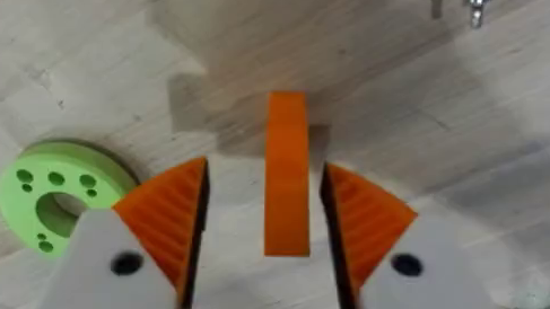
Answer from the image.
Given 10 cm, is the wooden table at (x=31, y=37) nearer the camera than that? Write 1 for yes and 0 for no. 0
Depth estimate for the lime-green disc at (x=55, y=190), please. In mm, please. 249
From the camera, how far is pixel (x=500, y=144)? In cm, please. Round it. 25
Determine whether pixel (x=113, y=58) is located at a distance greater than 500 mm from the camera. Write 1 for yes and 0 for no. 0
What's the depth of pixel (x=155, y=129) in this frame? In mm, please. 249
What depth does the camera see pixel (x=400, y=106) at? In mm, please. 240
